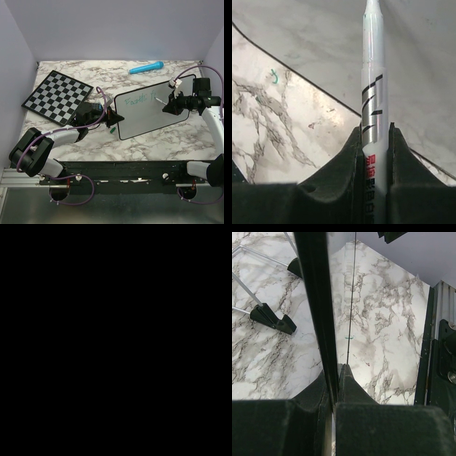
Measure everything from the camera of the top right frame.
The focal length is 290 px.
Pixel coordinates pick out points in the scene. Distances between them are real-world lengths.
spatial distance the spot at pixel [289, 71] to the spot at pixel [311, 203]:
333mm.
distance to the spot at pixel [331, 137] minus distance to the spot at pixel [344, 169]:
251mm.
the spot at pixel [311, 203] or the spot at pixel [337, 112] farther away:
The spot at pixel [337, 112].
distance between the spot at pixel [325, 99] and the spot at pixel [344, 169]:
255mm.
